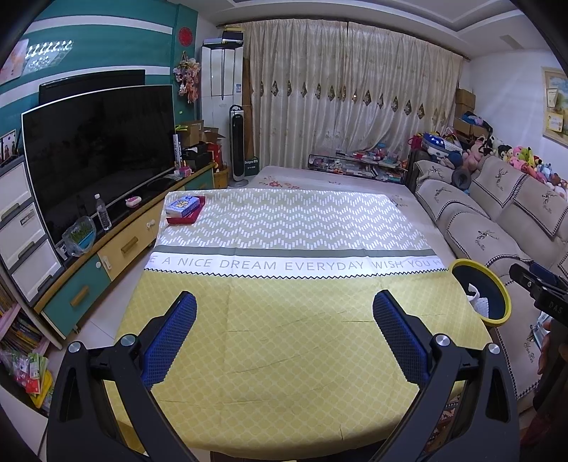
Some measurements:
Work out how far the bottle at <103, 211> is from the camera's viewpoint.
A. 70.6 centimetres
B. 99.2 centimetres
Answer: B.
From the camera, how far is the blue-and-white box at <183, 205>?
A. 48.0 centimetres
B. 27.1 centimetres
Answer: A.
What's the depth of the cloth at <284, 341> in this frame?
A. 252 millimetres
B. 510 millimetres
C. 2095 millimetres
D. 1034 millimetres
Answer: A.
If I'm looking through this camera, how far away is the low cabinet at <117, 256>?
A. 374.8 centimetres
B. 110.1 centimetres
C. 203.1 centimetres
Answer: B.
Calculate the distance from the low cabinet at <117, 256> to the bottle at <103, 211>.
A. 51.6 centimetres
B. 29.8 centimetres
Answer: B.
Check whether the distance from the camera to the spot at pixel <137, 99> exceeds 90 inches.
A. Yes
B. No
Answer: B.
